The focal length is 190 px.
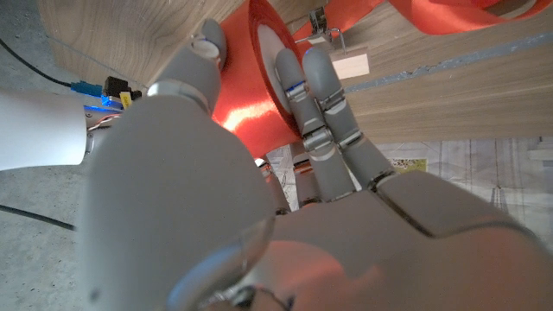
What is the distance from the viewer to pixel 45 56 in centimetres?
61.6

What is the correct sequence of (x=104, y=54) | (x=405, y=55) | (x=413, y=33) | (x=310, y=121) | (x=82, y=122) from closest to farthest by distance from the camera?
(x=310, y=121) → (x=82, y=122) → (x=413, y=33) → (x=405, y=55) → (x=104, y=54)

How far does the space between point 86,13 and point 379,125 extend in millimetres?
648

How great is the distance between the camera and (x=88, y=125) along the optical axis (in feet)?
0.707

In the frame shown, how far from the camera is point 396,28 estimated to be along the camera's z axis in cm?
24.9

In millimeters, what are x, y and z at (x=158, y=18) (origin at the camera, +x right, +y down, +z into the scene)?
(-196, -225, 332)

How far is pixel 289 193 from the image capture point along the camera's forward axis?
0.745 meters

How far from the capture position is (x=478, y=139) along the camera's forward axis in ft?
1.386

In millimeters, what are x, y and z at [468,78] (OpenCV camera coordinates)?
(294, -114, 289)

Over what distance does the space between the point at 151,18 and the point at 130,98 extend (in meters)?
0.180

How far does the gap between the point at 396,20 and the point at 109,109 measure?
369mm

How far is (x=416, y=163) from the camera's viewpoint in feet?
1.598

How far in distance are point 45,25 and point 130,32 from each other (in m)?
0.244

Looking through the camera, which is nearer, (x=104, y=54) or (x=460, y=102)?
(x=460, y=102)

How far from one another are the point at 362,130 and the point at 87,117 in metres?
0.538

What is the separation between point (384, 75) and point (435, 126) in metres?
0.200

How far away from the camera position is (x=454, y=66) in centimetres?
27.6

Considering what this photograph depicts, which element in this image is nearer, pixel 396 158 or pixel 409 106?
pixel 409 106

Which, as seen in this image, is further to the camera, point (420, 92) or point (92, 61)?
point (92, 61)

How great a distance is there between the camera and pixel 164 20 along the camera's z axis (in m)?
0.332

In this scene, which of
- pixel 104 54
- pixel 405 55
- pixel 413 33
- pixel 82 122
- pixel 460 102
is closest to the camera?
pixel 82 122

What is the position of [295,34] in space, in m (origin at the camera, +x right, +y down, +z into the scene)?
(0.034, -0.169, 0.281)

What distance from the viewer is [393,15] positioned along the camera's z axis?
23.4cm
